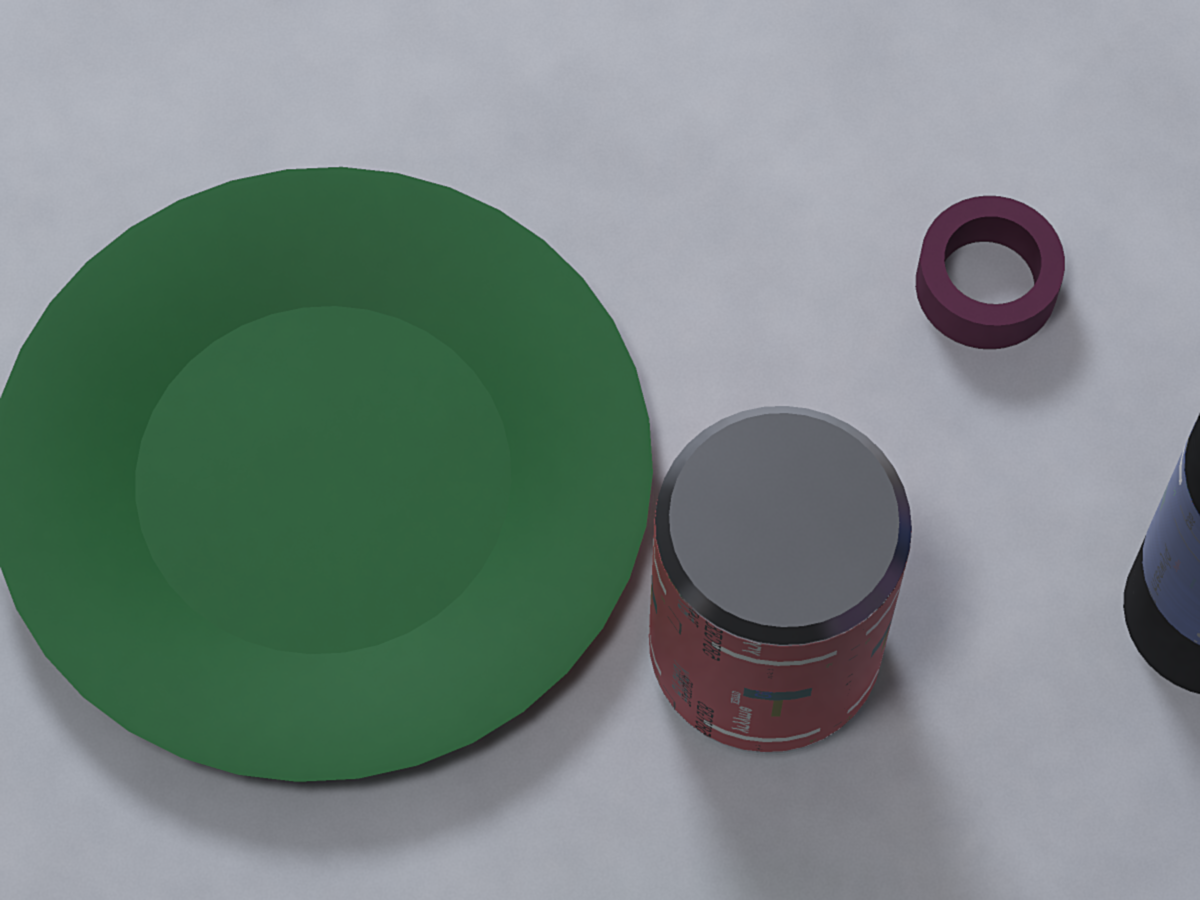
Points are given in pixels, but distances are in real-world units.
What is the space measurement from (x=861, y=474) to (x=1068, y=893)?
6.33 inches

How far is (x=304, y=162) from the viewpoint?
1.089 m

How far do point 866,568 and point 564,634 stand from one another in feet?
0.425

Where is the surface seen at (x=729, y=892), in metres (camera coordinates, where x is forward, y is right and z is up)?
(0.991, 0.040, -0.137)

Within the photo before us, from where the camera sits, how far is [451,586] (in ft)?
3.365

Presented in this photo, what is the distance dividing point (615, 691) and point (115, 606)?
0.526 ft

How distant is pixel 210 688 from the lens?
100.5 centimetres

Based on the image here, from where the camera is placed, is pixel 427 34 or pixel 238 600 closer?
pixel 238 600

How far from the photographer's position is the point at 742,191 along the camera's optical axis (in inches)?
42.72

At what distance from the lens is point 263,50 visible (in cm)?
110.6

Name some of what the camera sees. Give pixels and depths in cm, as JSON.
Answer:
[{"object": "can", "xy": [775, 576], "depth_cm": 91.4}]

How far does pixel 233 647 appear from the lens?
1.016m

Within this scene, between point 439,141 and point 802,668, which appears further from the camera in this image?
point 439,141

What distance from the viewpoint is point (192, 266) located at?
1.060 metres

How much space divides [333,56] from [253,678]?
22.9 cm

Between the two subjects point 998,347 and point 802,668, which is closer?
point 802,668

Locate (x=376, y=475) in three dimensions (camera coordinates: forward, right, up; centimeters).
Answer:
(104.0, -7.2, -0.8)

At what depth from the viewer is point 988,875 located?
3.260 ft
